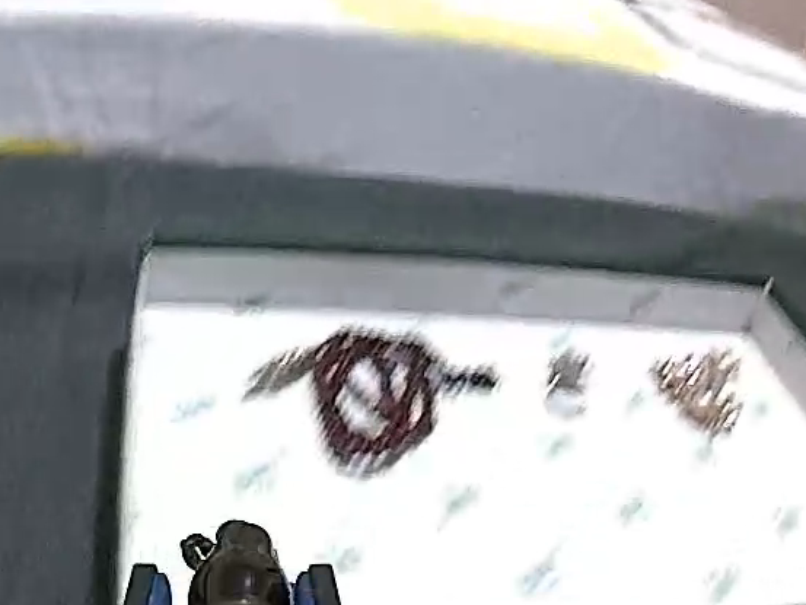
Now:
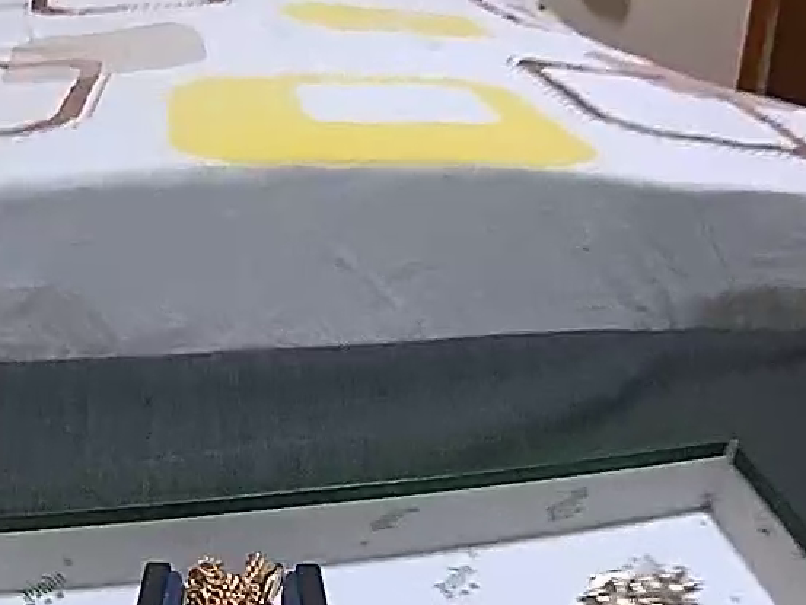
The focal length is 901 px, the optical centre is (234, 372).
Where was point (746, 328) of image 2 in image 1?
[788, 230]
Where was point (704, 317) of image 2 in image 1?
[754, 214]
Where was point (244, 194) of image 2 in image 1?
[397, 53]
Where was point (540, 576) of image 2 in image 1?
[621, 349]
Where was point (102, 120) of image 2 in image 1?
out of view
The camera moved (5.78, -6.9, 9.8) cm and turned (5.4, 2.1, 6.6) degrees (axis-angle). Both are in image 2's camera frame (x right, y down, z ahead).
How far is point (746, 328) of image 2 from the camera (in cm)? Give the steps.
Match in image 1: (788, 230)
Lens distortion: too large to triangulate
Depth by eye ≈ 50.2 cm
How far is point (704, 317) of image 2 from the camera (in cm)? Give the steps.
Match in image 1: (754, 214)
Lens distortion: too large to triangulate
Depth by eye ≈ 50.1 cm
